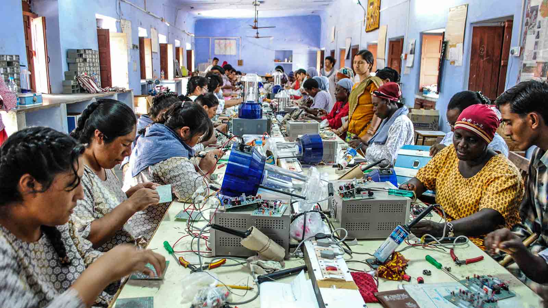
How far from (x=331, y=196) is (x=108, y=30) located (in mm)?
7312

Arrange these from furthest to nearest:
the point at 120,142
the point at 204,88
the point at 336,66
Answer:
the point at 336,66 > the point at 204,88 > the point at 120,142

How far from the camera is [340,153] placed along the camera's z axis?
3.48 m

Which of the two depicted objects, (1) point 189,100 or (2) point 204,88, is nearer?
(1) point 189,100

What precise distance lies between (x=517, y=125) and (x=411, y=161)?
991 mm

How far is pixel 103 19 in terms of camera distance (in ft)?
27.6

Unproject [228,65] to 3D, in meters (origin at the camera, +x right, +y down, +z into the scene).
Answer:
(-1.37, -2.65, 11.65)

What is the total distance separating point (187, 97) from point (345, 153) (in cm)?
193

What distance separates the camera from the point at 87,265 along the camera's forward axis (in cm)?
140

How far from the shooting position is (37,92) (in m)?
6.02

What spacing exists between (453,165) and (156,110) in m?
2.47

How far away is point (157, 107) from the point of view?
347 centimetres

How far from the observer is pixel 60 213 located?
1075 mm

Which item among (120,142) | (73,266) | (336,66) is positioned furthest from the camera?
(336,66)

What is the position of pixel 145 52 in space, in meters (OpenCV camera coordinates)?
(-3.42, -2.70, 10.35)

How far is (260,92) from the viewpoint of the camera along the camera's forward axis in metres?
9.05

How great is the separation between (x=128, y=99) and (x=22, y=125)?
12.8 ft

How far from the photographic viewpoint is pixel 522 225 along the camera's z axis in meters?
1.88

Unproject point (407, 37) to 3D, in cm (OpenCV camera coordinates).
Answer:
(238, -207, 694)

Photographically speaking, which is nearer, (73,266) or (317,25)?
(73,266)

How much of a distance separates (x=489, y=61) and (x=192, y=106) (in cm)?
418

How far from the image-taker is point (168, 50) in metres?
12.3

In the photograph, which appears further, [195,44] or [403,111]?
[195,44]
